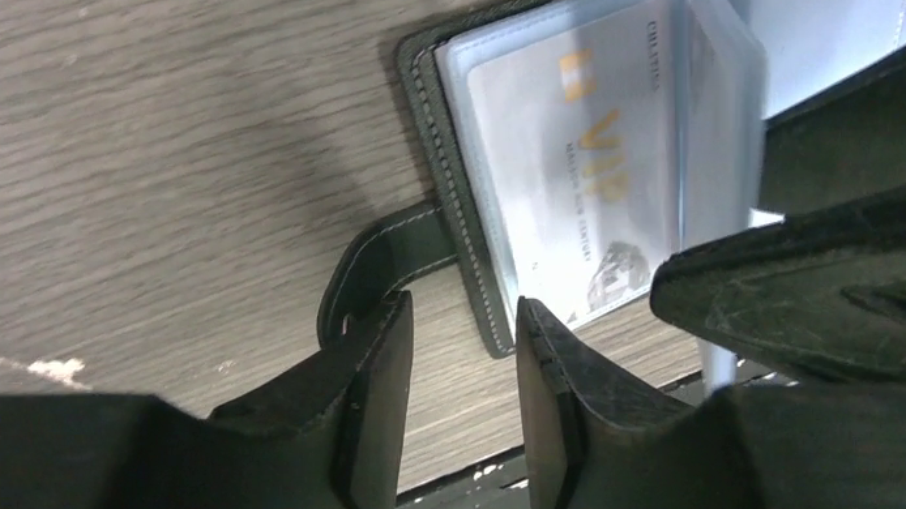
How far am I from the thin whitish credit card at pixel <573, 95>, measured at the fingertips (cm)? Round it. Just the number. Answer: 6
